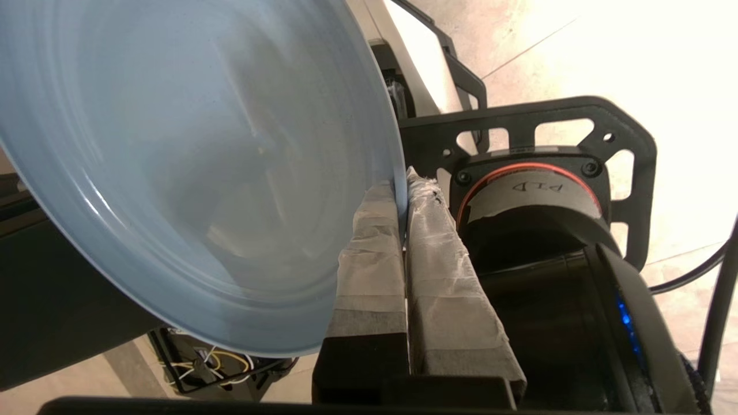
<question>From the camera, how far is the spot at pixel (174, 231), in millimeters?</question>
<answer>209 mm</answer>
<question>camera to the spot at pixel (318, 275) longer than camera to the spot at pixel (646, 19)?</question>
<answer>No</answer>
<question>Compute the norm of the vector from the spot at pixel (201, 285) to the spot at pixel (646, 19). I need it in millimeters.</question>
<answer>967 mm</answer>
<question>what is distance of the spot at pixel (201, 285) to the camera
I need it in millimeters.</question>
<answer>211 mm</answer>
